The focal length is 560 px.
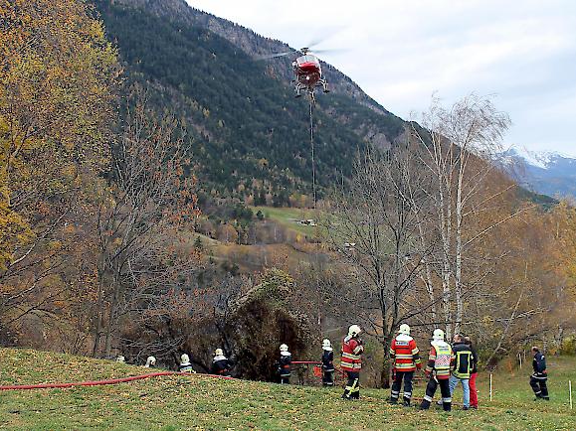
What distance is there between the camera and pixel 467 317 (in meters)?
24.9

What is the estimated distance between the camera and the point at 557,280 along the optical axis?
104 feet

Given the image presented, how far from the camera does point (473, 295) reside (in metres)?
22.3

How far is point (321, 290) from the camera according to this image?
71.7 ft

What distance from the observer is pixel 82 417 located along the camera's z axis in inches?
404

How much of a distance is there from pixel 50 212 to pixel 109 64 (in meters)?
9.29

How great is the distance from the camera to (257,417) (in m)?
11.1

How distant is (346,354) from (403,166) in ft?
32.6

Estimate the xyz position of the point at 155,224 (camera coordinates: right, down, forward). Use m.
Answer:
(-5.54, 0.40, 23.13)

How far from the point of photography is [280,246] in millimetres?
58651

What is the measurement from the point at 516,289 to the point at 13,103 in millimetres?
26908

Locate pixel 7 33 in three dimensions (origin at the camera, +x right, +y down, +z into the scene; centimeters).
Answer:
(-1073, -698, 2104)

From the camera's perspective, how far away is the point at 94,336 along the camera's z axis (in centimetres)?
2558

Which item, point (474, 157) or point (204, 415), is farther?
point (474, 157)

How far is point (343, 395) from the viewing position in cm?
1410

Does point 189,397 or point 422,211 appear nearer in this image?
point 189,397

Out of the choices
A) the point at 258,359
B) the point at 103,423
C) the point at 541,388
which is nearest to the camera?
the point at 103,423

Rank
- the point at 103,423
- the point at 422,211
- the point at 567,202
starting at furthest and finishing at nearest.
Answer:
1. the point at 567,202
2. the point at 422,211
3. the point at 103,423

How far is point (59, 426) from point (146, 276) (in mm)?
15387

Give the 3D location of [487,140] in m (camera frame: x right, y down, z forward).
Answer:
(9.00, -3.38, 25.17)

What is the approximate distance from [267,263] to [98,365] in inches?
1451

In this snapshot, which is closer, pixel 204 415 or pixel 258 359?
pixel 204 415

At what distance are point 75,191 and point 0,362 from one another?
8893 mm
